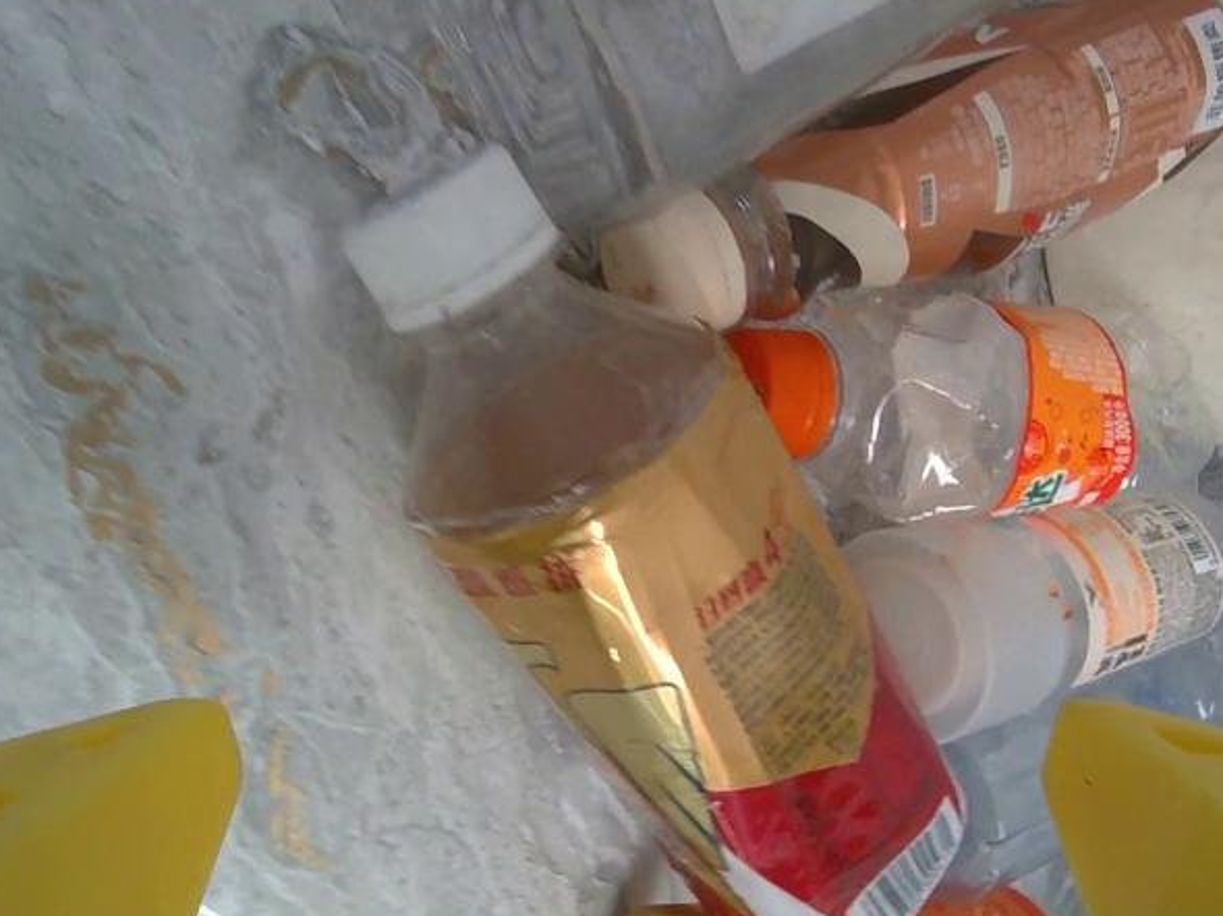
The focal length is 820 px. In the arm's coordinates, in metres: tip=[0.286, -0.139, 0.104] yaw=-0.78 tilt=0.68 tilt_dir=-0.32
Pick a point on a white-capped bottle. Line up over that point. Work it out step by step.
White-capped bottle: pixel (639, 585)
Where the gripper would land: (457, 612)
Error right in the image: about 0.019 m
Error up in the image: about 0.008 m
Image right, in the arm's axes = (cos(yaw), sin(yaw)) = (cos(-0.78), sin(-0.78)) = (0.711, -0.703)
Image up, in the arm's axes = (-sin(yaw), cos(yaw)) = (0.703, 0.711)
Move = error right * image right + error up * image up = 0.019 * (0.711, -0.703) + 0.008 * (0.703, 0.711) = (0.019, -0.008) m
Goal = tip + move = (0.286, -0.139) + (0.019, -0.008) = (0.305, -0.147) m
Distance to move = sqrt(0.019^2 + (-0.008)^2) = 0.021 m
Lined up already (within 0.02 m)? 0.021 >= 0.02, so no
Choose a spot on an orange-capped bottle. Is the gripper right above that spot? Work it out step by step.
Orange-capped bottle: pixel (950, 409)
Where the gripper would land: (457, 612)
Error right in the image: about 0.125 m
Error up in the image: about 0.025 m
Image right, in the arm's axes = (cos(yaw), sin(yaw)) = (cos(-0.78), sin(-0.78)) = (0.711, -0.703)
Image up, in the arm's axes = (-sin(yaw), cos(yaw)) = (0.703, 0.711)
Move = error right * image right + error up * image up = 0.125 * (0.711, -0.703) + 0.025 * (0.703, 0.711) = (0.106, -0.070) m
Goal = tip + move = (0.286, -0.139) + (0.106, -0.070) = (0.392, -0.209) m
Distance to move = sqrt(0.106^2 + (-0.070)^2) = 0.127 m
Lined up (within 0.02 m)? 0.127 >= 0.02, so no
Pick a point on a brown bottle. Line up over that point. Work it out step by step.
Brown bottle: pixel (991, 139)
Where the gripper would land: (457, 612)
Error right in the image: about 0.117 m
Error up in the image: about 0.085 m
Image right, in the arm's axes = (cos(yaw), sin(yaw)) = (cos(-0.78), sin(-0.78)) = (0.711, -0.703)
Image up, in the arm's axes = (-sin(yaw), cos(yaw)) = (0.703, 0.711)
Move = error right * image right + error up * image up = 0.117 * (0.711, -0.703) + 0.085 * (0.703, 0.711) = (0.143, -0.022) m
Goal = tip + move = (0.286, -0.139) + (0.143, -0.022) = (0.429, -0.161) m
Distance to move = sqrt(0.143^2 + (-0.022)^2) = 0.145 m
Lined up already (within 0.02 m)? 0.145 >= 0.02, so no
